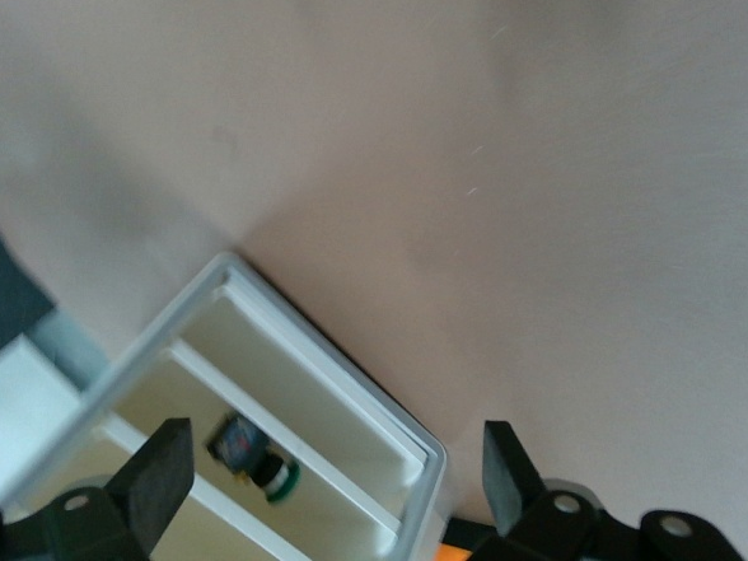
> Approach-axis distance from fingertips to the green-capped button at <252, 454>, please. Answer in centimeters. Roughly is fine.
It's 23 cm.
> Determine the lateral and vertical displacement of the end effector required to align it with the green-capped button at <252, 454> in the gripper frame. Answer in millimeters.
You'd move 86 mm left and 117 mm down.
